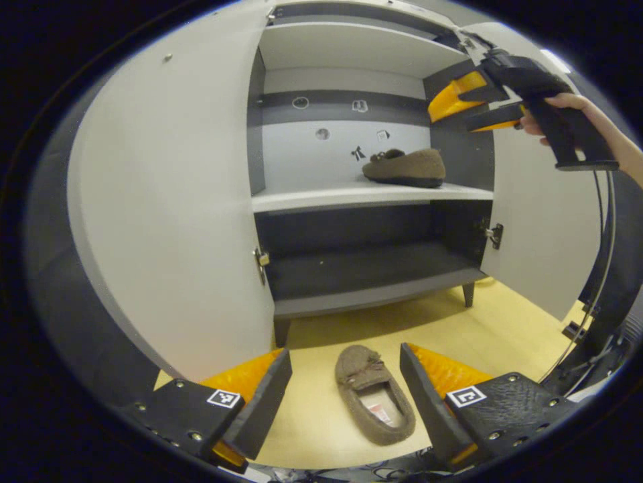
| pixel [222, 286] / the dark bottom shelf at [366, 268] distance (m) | 0.338 |
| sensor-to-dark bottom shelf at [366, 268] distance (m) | 0.456 |
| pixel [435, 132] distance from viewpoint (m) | 0.473 |
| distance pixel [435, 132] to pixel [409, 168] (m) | 0.320 |
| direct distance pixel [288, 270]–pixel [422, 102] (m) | 0.663 |
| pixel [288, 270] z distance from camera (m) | 0.473 |
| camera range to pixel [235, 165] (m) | 0.224 |
